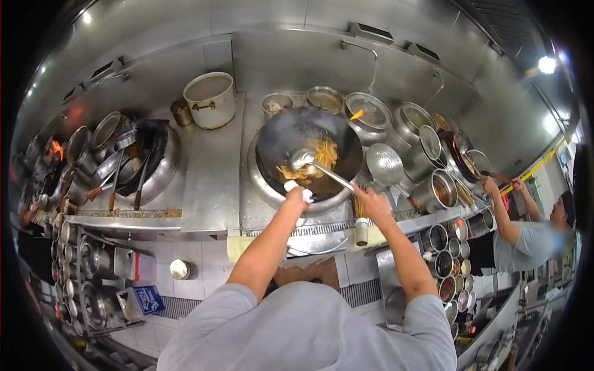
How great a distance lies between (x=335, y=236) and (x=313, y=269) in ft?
2.720

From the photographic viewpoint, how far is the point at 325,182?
0.808 m

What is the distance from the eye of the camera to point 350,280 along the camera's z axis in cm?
148.5

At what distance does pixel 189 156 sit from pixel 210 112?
269 mm

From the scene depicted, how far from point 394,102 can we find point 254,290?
5.886ft

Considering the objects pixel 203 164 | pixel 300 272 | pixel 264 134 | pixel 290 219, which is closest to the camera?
pixel 290 219

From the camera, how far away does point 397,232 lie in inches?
18.56

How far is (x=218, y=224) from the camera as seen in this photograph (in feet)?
2.418

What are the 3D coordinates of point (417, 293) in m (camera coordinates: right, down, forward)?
(0.286, 0.260, 0.340)

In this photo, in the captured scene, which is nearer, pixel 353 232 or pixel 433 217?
pixel 353 232

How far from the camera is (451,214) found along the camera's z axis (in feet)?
3.107

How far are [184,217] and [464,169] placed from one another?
73.85 inches

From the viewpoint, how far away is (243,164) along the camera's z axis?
92.6 centimetres

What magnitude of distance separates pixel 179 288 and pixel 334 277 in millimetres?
1375

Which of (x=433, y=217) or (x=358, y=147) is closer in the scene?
(x=358, y=147)

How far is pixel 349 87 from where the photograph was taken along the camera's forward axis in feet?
3.661

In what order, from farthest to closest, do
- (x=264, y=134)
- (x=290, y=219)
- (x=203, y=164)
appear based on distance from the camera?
1. (x=203, y=164)
2. (x=264, y=134)
3. (x=290, y=219)

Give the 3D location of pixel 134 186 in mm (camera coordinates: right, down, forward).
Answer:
(-849, 4, 699)

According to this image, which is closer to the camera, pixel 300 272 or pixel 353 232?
pixel 353 232

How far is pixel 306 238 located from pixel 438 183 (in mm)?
829

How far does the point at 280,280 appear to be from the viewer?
1.381 metres

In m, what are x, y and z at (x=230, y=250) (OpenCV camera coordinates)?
(-0.277, 0.260, 0.697)

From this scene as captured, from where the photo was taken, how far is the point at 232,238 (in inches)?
28.35
